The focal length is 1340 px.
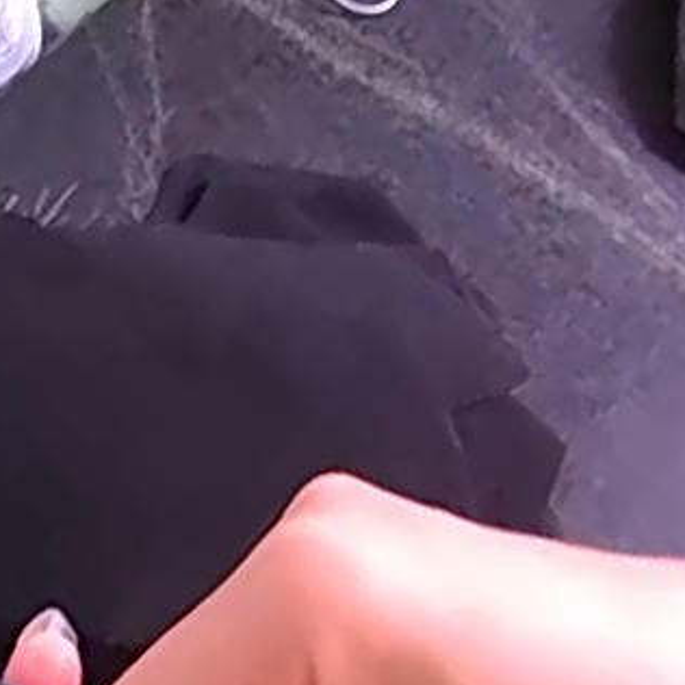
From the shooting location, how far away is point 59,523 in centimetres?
32.4

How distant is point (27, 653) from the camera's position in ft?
0.902

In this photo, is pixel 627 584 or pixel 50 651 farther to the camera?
pixel 50 651

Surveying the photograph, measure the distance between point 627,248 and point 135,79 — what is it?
0.169 m

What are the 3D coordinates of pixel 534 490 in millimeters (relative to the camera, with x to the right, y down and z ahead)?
(48, 37, 348)

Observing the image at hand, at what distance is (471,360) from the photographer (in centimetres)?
35.9

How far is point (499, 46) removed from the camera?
1.530 ft

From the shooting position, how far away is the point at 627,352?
16.45 inches

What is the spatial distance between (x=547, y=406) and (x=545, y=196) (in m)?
0.075

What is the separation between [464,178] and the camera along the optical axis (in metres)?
0.438

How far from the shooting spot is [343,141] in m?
0.439

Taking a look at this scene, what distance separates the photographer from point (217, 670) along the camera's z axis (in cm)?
22.2

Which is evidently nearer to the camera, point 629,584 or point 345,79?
point 629,584

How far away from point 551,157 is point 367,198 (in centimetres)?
7.1

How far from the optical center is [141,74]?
0.439m

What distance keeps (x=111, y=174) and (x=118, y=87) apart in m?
0.035

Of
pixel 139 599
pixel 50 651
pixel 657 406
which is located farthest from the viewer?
pixel 657 406

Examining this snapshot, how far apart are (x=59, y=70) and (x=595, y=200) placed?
0.594 feet

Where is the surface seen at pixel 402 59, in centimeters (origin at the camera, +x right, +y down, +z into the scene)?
(2.1, -9.7, 45.7)

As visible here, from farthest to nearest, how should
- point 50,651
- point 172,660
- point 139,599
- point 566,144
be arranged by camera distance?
point 566,144 > point 139,599 > point 50,651 > point 172,660

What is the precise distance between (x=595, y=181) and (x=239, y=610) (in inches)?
10.30

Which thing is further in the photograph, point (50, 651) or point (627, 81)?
point (627, 81)

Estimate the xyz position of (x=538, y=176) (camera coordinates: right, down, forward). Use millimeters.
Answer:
(64, -55, 443)
